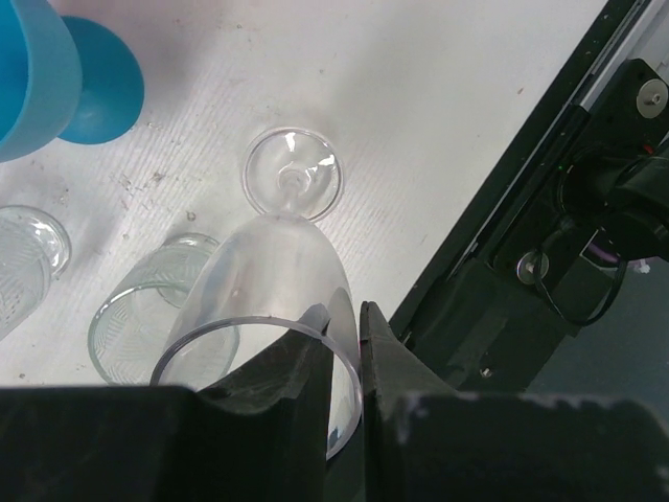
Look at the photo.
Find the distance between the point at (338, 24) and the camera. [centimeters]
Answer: Looks like 30.4 centimeters.
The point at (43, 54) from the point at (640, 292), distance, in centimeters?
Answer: Looks like 48.0 centimeters.
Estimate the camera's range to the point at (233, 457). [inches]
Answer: 1.7 inches.
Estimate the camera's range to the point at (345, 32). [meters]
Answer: Depth: 0.306 meters.
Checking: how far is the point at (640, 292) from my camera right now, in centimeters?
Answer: Roughly 41.4 centimeters.
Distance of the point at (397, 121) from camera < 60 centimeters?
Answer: Yes
